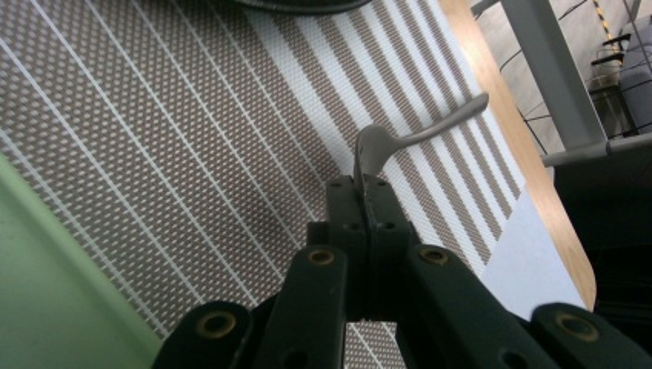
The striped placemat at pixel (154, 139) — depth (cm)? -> 10.2 cm
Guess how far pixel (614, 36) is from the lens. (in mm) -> 2841 mm
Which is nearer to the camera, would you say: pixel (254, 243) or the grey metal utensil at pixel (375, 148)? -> Pixel (254, 243)
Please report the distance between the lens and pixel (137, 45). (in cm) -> 10.3 cm
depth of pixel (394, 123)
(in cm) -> 17.0 cm
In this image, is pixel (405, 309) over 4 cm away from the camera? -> Yes
